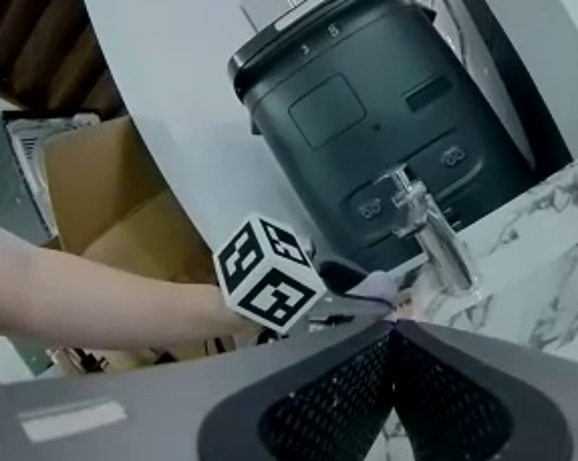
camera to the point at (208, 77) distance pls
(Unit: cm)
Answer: 99.0cm.
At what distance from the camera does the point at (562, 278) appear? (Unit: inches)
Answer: 9.5in.
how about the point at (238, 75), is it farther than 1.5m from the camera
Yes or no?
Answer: No.
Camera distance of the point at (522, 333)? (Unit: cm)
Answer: 27.9cm.
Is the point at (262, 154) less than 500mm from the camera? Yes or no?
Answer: No.
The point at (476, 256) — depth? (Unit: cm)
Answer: 34.4cm.
